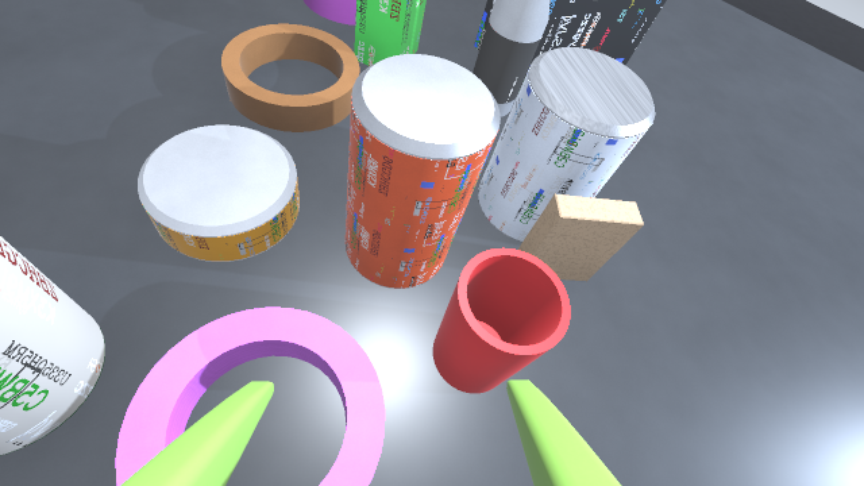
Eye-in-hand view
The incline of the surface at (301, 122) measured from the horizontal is 90°.
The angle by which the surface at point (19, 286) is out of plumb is 0°.
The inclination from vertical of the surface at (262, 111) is 0°.
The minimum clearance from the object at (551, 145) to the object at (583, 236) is 0.009 m.
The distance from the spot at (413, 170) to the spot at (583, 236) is 0.124 m.
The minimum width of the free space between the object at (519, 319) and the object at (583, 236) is 0.039 m.
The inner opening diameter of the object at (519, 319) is 0.045 m.
